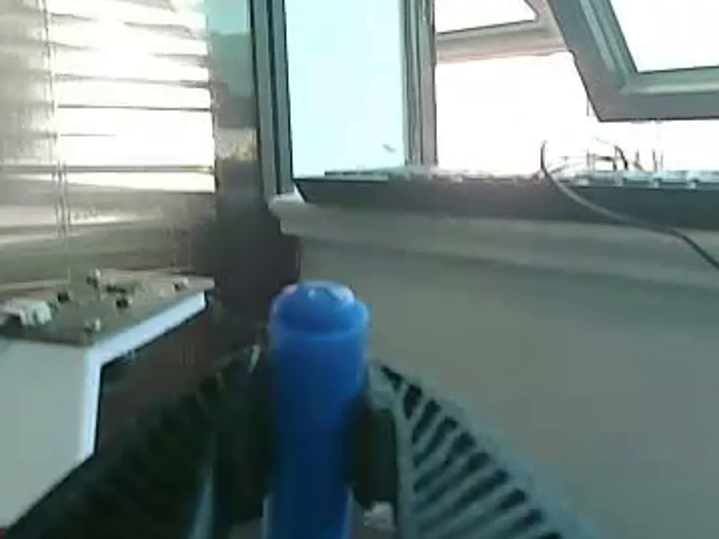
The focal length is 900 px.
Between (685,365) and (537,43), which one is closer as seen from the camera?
(685,365)

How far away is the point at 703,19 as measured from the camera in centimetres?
87.5

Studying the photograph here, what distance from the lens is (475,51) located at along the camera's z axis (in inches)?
49.31

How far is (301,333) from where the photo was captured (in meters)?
0.120

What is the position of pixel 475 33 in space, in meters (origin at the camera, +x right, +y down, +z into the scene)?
(0.163, -0.331, 1.244)

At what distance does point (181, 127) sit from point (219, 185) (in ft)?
0.193

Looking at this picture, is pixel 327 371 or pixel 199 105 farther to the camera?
pixel 199 105

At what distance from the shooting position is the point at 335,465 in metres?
0.128

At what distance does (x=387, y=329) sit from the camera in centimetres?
70.5

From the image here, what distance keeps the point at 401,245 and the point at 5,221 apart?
28.6 cm

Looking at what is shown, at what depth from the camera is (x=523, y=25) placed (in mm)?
1174

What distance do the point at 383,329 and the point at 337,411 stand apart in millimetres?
584

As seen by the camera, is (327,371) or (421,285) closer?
(327,371)

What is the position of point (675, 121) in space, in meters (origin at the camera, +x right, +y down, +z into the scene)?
(0.332, -0.156, 0.939)

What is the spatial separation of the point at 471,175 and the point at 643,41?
1.629 feet

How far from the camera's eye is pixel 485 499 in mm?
100

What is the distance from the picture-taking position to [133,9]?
0.698 meters
